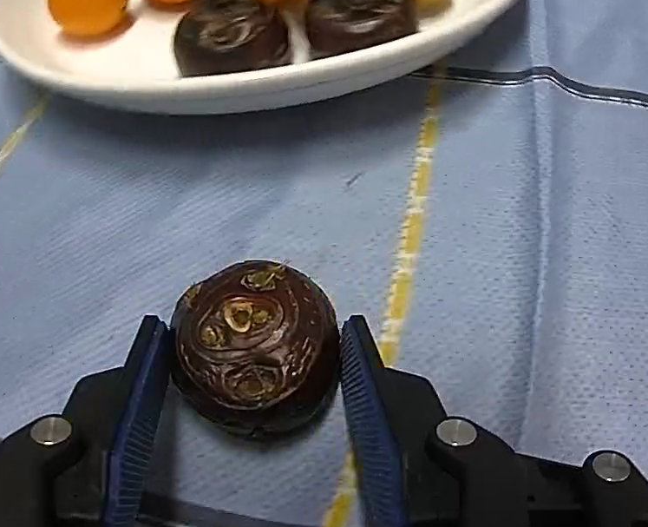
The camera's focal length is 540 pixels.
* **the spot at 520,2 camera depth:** 21 centimeters.
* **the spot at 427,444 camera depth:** 8 centimeters.
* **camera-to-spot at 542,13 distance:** 21 centimeters.
